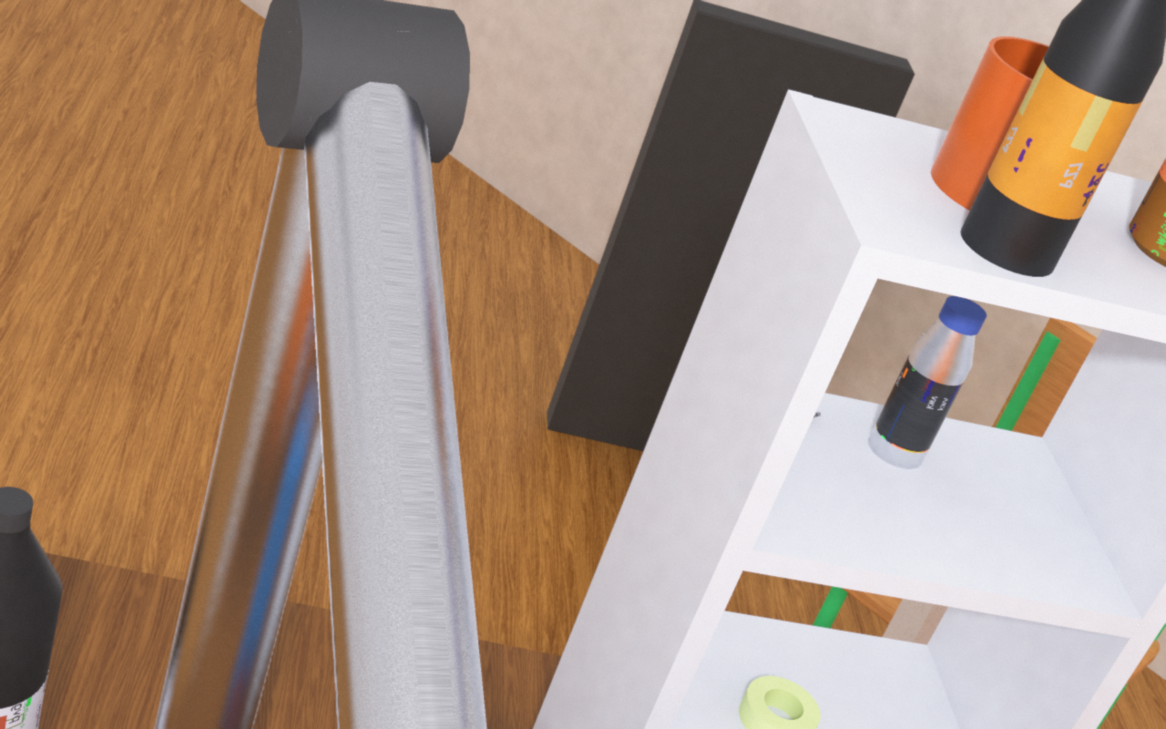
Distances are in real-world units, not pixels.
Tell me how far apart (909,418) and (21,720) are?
2.213 ft

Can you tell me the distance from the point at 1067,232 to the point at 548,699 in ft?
2.099

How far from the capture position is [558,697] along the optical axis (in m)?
1.363

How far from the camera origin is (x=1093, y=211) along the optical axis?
1.092 metres

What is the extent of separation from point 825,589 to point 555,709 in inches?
82.14

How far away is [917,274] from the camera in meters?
0.951

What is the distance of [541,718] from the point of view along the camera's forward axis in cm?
140.3

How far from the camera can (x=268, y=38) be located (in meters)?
0.878

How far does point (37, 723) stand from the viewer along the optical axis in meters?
1.229

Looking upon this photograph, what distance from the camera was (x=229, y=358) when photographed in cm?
342.0

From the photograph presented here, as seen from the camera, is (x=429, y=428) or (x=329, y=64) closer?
(x=429, y=428)

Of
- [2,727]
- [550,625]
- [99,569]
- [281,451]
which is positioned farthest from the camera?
[550,625]

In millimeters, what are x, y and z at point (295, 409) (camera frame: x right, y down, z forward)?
(-165, 26, 952)

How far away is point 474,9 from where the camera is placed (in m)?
4.331

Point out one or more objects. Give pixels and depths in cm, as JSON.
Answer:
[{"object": "bottle", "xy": [927, 385], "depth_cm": 115.9}]

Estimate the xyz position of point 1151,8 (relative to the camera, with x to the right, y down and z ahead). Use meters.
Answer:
(0.308, -0.192, 0.894)

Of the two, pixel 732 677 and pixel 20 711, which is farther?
pixel 732 677

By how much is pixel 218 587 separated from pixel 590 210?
3257mm
